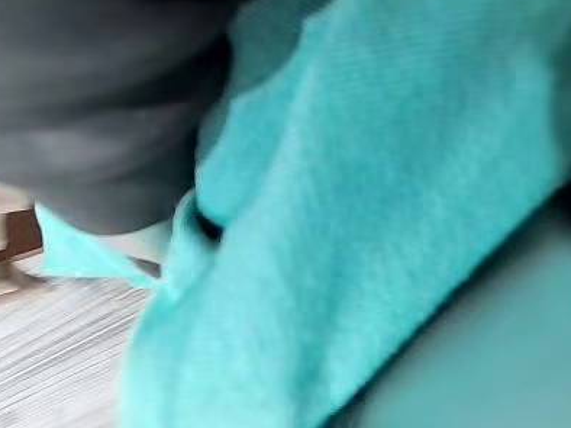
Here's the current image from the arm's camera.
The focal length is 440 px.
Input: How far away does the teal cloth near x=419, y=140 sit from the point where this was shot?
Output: 6.2 cm
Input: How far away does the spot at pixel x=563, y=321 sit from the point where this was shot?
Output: 6.0 cm
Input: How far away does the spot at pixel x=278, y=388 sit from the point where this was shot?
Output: 6.7 cm
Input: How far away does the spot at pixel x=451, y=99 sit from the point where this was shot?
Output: 6.1 cm
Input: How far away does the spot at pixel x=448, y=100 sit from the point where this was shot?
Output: 6.1 cm
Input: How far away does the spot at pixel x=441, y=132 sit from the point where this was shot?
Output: 6.2 cm
